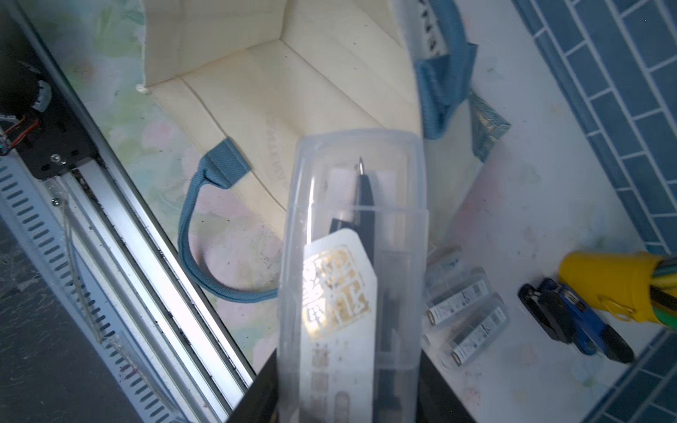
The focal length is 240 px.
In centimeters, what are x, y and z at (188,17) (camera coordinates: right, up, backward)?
(-11.6, 14.2, -18.0)

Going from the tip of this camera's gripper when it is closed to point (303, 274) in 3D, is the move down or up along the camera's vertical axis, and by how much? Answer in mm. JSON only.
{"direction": "up", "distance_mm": 35}

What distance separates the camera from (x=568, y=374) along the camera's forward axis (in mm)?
436

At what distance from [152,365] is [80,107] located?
0.34 m

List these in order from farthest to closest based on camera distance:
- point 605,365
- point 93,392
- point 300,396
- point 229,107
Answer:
point 605,365
point 93,392
point 229,107
point 300,396

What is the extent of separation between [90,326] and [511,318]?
0.64 m

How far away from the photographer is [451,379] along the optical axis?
39.2 cm

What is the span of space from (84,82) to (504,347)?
74.7cm

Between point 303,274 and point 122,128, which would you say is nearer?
point 303,274

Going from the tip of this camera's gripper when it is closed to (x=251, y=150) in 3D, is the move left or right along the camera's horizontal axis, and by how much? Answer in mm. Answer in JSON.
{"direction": "left", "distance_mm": 94}

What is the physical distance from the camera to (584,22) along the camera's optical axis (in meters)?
0.42

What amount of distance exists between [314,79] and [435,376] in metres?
0.30

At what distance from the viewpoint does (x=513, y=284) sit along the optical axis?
1.399 ft

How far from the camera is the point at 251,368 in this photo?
33.9 cm

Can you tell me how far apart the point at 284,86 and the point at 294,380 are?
0.29m

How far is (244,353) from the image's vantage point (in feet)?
1.10

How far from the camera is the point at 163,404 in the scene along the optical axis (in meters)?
0.31

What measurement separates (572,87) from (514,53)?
0.13m

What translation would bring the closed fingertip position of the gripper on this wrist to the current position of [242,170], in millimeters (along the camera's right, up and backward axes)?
(-99, 95, -145)

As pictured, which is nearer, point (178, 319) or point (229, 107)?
point (229, 107)

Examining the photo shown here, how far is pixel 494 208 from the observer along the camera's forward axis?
16.88 inches

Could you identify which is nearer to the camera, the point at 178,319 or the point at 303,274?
the point at 303,274

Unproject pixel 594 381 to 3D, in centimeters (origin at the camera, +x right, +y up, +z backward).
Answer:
(47.8, -28.7, -44.4)

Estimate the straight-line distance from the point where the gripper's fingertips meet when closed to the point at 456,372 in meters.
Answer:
0.40

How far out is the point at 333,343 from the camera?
6.5 cm

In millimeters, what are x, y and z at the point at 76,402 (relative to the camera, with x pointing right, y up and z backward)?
(-332, -216, -297)

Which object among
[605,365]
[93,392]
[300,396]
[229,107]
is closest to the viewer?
[300,396]
